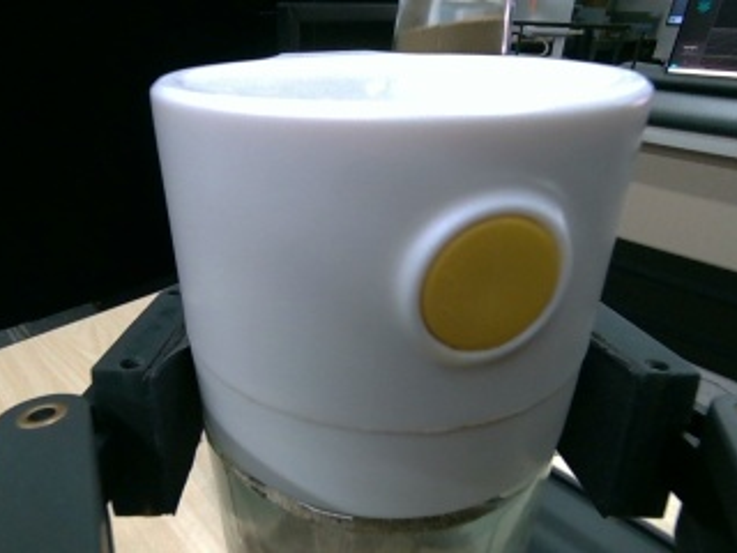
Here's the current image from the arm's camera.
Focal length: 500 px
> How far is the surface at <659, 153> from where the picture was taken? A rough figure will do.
5 feet
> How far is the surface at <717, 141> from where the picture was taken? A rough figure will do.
5 feet
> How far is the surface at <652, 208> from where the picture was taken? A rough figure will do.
5 feet
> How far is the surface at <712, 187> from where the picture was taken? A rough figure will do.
5 feet
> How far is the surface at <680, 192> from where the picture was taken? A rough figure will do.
5 feet
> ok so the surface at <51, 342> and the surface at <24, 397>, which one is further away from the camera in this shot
The surface at <51, 342>
